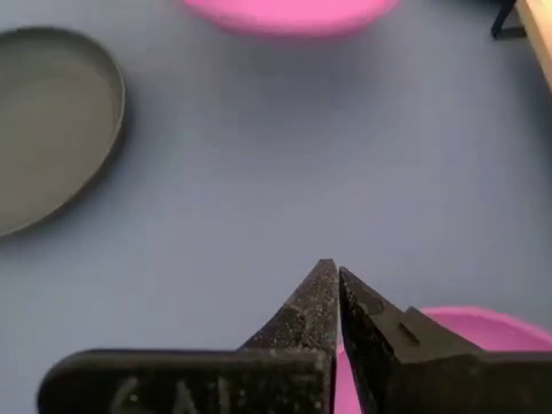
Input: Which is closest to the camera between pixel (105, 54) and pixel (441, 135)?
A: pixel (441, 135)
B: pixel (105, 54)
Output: A
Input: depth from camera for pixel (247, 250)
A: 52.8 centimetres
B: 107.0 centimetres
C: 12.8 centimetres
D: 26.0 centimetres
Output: D
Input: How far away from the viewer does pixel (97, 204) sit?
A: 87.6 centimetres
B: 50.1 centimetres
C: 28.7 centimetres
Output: C
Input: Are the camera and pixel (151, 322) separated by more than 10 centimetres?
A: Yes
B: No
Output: A
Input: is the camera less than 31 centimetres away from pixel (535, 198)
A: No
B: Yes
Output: B
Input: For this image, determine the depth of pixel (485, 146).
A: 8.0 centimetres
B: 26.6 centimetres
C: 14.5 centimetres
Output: B
